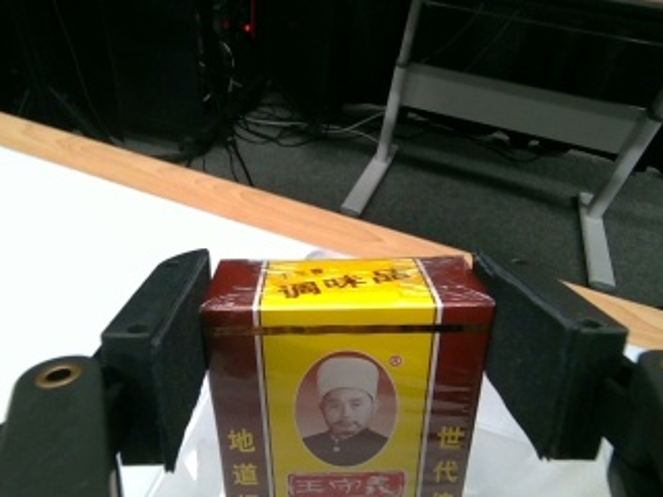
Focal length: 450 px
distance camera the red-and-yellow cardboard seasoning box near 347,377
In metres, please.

Somewhere near 0.09 m.

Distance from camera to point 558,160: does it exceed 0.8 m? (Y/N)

Y.

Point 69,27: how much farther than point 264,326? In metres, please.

Around 1.09 m, I think.

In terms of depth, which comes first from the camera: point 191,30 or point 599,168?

Point 191,30 sits closer.

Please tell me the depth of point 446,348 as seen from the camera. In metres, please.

Point 446,348 sits about 0.09 m away.

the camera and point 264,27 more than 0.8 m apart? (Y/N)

Y.

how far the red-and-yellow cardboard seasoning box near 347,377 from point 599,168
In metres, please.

The distance is about 2.17 m.

